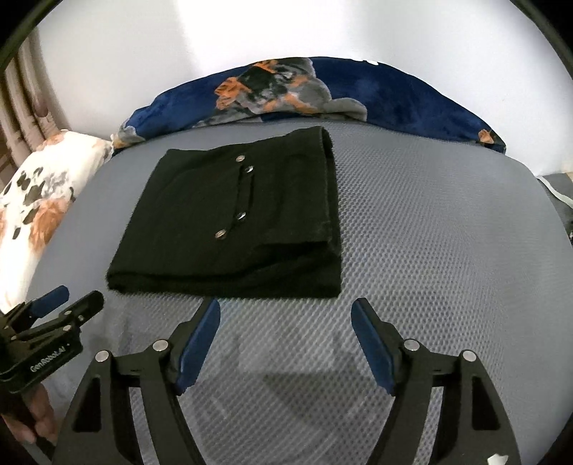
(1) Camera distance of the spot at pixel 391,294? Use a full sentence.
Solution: The depth at the spot at pixel 391,294 is 17.5 cm.
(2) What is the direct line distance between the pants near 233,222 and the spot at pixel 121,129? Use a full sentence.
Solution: The vector from the pants near 233,222 to the spot at pixel 121,129 has a length of 56.2 cm.
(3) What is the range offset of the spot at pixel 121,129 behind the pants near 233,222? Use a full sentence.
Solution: The spot at pixel 121,129 sits deeper in the scene than the pants near 233,222, by 23.4 cm.
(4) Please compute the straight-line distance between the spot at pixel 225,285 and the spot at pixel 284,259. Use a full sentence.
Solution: The spot at pixel 225,285 and the spot at pixel 284,259 sit about 5.7 cm from each other.
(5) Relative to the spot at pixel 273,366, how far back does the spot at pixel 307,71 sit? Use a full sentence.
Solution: The range offset of the spot at pixel 307,71 beyond the spot at pixel 273,366 is 15.0 cm.
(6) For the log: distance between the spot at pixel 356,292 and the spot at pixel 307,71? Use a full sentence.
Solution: The actual distance between the spot at pixel 356,292 and the spot at pixel 307,71 is close to 36.8 cm.
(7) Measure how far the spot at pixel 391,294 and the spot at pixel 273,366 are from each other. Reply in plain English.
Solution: Straight-line distance, the spot at pixel 391,294 to the spot at pixel 273,366: 11.8 cm.
